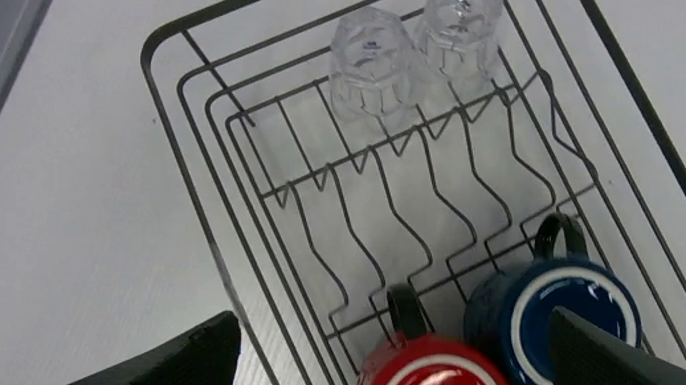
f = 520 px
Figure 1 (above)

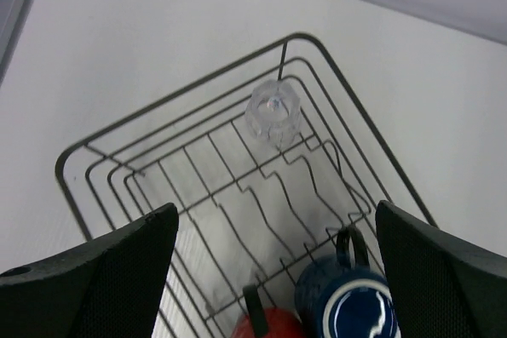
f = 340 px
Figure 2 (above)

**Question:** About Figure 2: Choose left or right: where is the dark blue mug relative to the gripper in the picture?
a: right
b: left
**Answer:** a: right

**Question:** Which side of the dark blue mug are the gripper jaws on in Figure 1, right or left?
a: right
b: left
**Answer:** b: left

